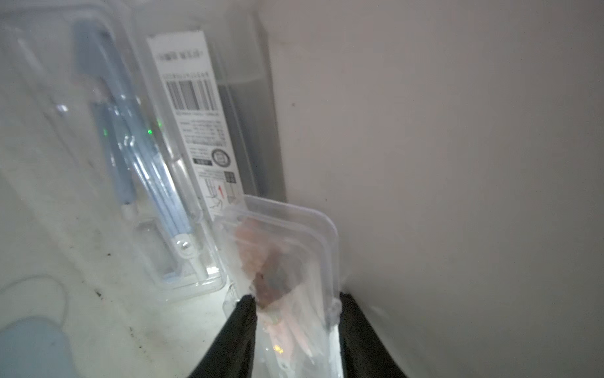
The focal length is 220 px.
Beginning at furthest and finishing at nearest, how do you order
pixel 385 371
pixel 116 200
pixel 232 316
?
pixel 116 200
pixel 232 316
pixel 385 371

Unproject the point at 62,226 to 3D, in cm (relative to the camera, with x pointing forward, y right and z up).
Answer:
(10.0, -11.2, -1.6)

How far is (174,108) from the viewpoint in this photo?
0.074 metres

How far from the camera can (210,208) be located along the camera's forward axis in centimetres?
9.2

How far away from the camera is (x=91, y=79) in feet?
0.251

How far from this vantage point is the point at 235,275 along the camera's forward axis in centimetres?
9.9

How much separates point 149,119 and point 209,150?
0.100 ft

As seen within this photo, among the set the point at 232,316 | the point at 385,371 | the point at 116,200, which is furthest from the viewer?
the point at 116,200

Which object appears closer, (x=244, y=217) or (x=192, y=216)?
(x=244, y=217)

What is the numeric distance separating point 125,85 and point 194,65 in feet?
0.112

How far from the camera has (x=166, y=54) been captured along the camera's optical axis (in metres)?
0.066

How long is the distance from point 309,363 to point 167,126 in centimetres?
11.2

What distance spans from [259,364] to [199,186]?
0.325 feet

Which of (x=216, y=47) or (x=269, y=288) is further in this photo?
(x=269, y=288)

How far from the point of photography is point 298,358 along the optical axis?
4.09 inches

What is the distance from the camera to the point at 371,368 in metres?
0.060

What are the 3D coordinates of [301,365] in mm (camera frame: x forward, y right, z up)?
(105, 0, -77)

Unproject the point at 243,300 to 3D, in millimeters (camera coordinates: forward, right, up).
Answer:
(88, -23, -41)

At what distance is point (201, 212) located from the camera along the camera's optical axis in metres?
0.107

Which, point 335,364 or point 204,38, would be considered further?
point 335,364

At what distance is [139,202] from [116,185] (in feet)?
0.039

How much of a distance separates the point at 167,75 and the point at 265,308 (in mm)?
89

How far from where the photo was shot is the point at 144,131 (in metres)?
0.086
